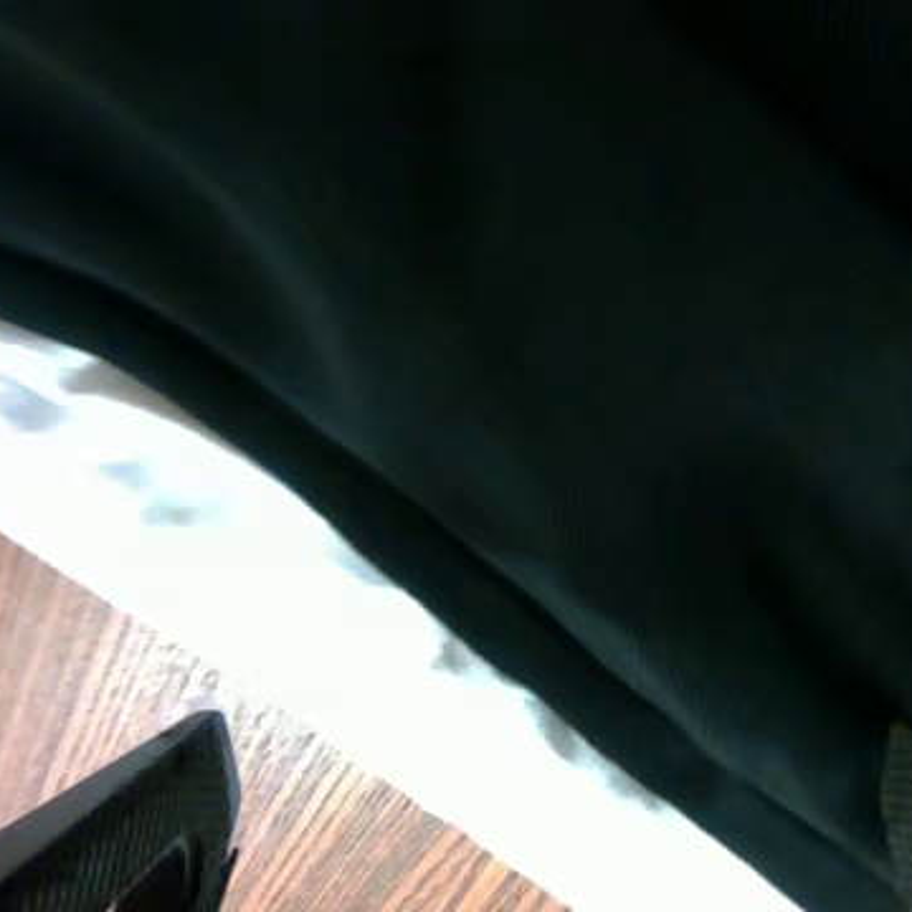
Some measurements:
1. If the image were mirrored left to right before planning, on which side, right or left, would the black fabric at (796,338) appear?
left
2. Would the NumPy slice img[:, :img.shape[1] // 2] include the part of the black fabric at (796,338)?
no
